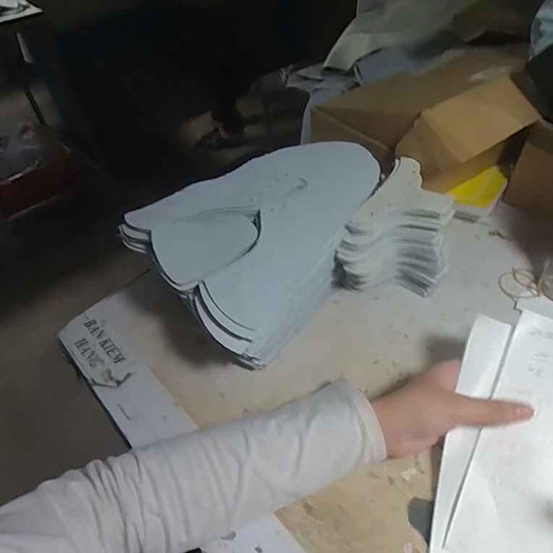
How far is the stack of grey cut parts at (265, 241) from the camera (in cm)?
48.8
